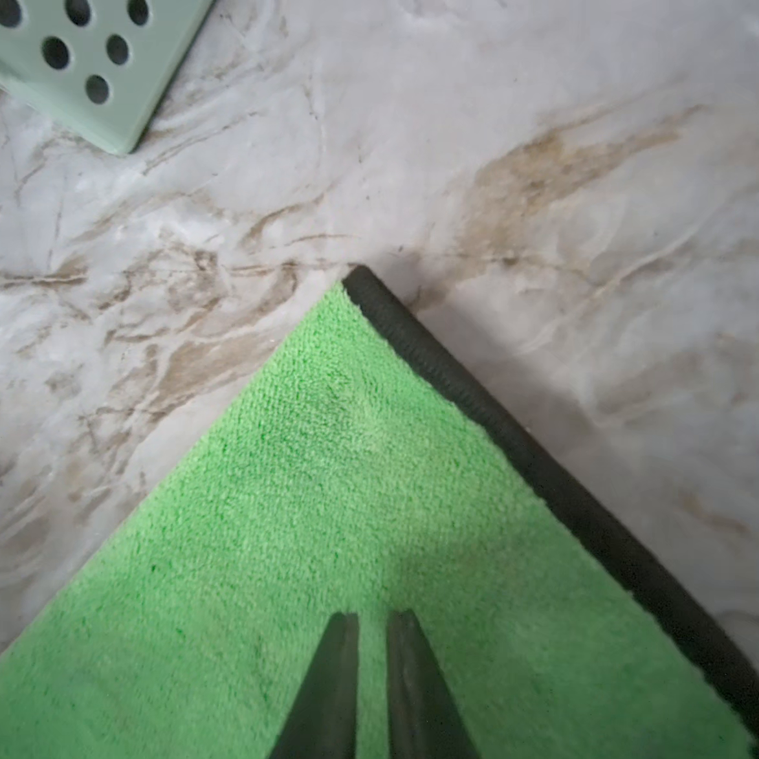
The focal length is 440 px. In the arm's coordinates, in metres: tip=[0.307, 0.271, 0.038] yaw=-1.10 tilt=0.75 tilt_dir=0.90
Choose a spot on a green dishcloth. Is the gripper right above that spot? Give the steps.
Green dishcloth: pixel (346, 499)
Going straight down, the gripper lands at: (384, 626)
Error right in the picture ≈ -0.010 m
Error up in the picture ≈ 0.026 m
Picture right, in the arm's axes = (cos(yaw), sin(yaw)) = (cos(-1.10), sin(-1.10)) = (0.454, -0.891)
Picture up, in the arm's axes = (-sin(yaw), cos(yaw)) = (0.891, 0.454)
Move = error right · picture right + error up · picture up = -0.010 · (0.454, -0.891) + 0.026 · (0.891, 0.454) = (0.019, 0.021) m
Target = tip + move = (0.307, 0.271) + (0.019, 0.021) = (0.326, 0.292) m
Length of the move = √(0.019² + 0.021²) = 0.028 m
Lined up (within 0.02 m)? 0.028 ≥ 0.02, so no
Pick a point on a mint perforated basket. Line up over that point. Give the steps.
Mint perforated basket: pixel (87, 57)
Going straight down, the gripper lands at: (384, 626)
Error right in the picture ≈ -0.097 m
Error up in the picture ≈ 0.157 m
Picture right, in the arm's axes = (cos(yaw), sin(yaw)) = (cos(-1.10), sin(-1.10)) = (0.454, -0.891)
Picture up, in the arm's axes = (-sin(yaw), cos(yaw)) = (0.891, 0.454)
Move = error right · picture right + error up · picture up = -0.097 · (0.454, -0.891) + 0.157 · (0.891, 0.454) = (0.096, 0.158) m
Target = tip + move = (0.307, 0.271) + (0.096, 0.158) = (0.403, 0.429) m
Length of the move = √(0.096² + 0.158²) = 0.185 m
Lined up to begin with (within 0.02 m)? 0.185 ≥ 0.02, so no
